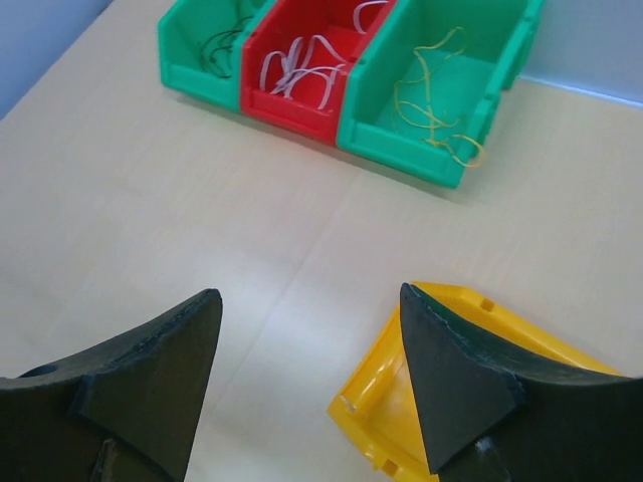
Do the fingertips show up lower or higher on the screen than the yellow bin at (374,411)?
higher

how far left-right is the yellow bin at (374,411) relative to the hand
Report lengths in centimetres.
4.3 right

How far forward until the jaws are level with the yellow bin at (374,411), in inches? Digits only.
0.5

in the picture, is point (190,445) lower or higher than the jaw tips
lower

